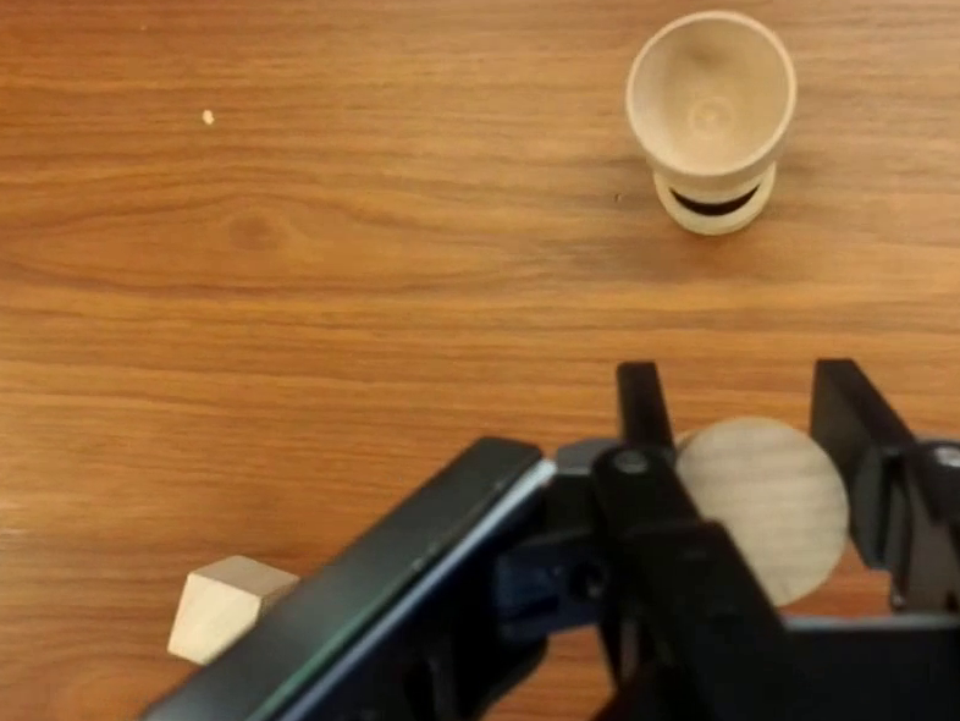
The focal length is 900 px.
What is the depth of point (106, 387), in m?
0.347
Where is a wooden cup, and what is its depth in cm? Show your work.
Pixel: (713, 81)
Edge pixels: (626, 98), (783, 140)
Apparent size = √((783 - 626)² + (140 - 98)²) = 163 px
Real size ≈ 4.5 cm
Distance from the camera = focal length · real size / apparent size = 900 · 4.5 / 163 = 24.8 cm
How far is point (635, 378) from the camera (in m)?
0.159
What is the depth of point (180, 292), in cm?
34.5
